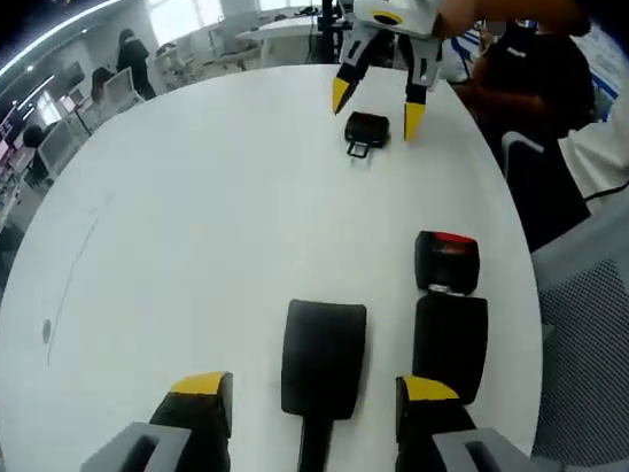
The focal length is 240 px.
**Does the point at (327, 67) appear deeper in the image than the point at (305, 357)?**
Yes

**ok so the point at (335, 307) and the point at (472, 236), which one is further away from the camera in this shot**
The point at (472, 236)

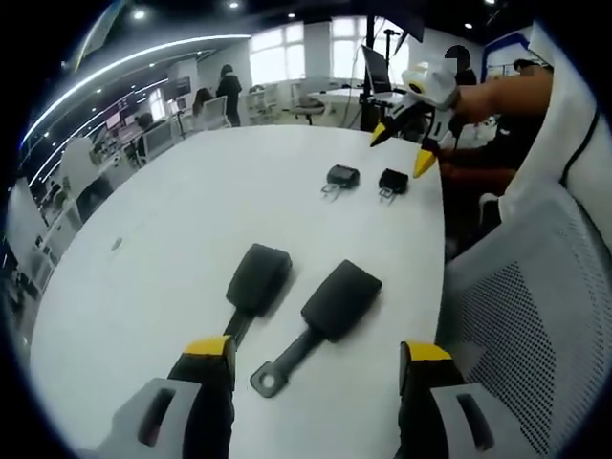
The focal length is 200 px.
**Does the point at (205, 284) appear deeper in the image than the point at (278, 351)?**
Yes

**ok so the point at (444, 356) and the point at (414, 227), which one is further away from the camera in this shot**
The point at (414, 227)

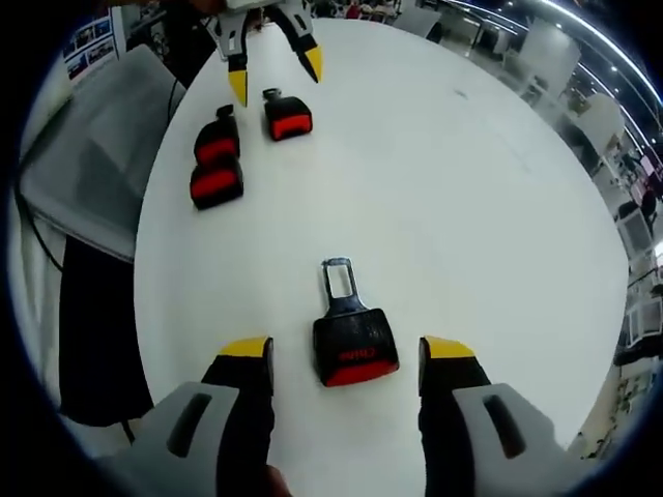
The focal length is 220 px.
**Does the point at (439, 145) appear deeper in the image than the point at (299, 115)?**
Yes

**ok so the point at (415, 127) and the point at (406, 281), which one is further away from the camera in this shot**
The point at (415, 127)

